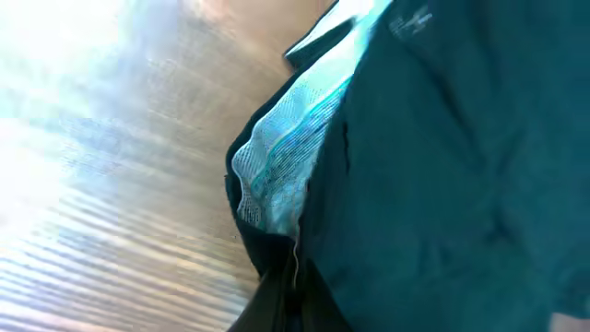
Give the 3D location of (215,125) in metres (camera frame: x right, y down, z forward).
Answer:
(-0.051, -0.026, 0.192)

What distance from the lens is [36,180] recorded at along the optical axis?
0.17 meters

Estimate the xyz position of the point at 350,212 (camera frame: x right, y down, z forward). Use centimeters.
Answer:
(4.5, 3.8, 24.6)

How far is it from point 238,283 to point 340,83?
0.544 ft

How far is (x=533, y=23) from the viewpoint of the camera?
25.6 centimetres

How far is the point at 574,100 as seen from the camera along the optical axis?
11.76 inches

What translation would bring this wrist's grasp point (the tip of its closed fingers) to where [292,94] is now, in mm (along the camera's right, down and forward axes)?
(-1, -80, 97)

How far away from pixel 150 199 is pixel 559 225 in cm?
43.5

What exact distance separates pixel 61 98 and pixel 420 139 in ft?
0.82

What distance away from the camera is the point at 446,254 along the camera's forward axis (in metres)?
0.30

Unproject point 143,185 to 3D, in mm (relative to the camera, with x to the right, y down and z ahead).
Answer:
(-95, 12, 185)

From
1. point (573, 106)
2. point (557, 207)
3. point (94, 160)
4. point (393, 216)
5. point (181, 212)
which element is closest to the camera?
point (94, 160)

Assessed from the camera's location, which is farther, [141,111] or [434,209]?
[434,209]

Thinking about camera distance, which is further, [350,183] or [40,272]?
[350,183]

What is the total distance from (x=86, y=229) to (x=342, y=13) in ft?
0.69

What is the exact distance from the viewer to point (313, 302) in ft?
0.21

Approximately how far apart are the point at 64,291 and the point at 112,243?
0.137 ft

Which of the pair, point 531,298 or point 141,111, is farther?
point 531,298

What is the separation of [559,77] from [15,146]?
1.406 ft

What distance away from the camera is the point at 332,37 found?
19.6 centimetres

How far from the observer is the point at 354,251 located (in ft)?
0.84

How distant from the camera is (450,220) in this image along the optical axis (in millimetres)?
288

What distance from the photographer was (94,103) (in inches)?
6.53

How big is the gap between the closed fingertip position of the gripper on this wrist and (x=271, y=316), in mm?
36

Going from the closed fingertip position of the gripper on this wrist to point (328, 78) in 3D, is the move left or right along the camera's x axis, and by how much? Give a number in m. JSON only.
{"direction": "right", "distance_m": 0.023}

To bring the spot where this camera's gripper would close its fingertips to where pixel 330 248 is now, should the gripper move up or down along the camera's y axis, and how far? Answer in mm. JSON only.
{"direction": "down", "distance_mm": 34}

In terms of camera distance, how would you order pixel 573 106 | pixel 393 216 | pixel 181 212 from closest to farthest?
pixel 181 212 < pixel 393 216 < pixel 573 106
